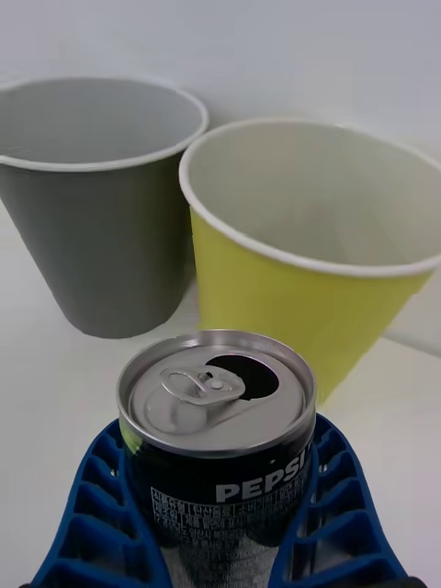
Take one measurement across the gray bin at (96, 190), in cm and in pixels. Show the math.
Real size ≈ 27.8 cm
Opposite edges: (103, 79), (103, 336)
Size in the image = 336 - 79 = 257 px
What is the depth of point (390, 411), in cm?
38.5
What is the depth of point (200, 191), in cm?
29.4
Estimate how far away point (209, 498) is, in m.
0.086
